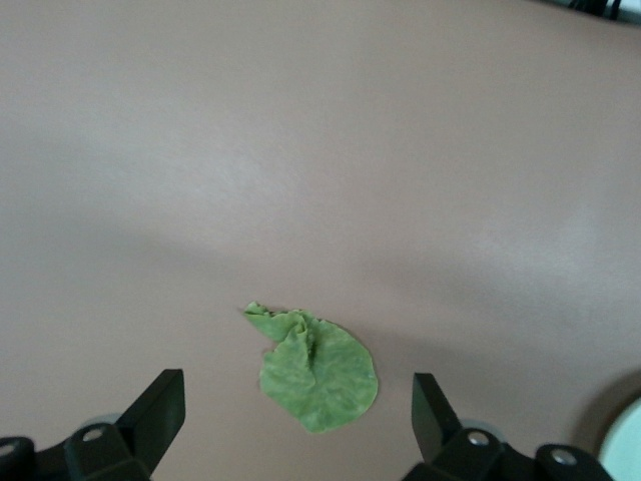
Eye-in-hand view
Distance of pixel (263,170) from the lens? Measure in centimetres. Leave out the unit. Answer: 37.3
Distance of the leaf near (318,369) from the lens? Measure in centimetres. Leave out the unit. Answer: 37.5
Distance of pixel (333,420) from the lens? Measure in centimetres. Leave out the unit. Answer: 38.1
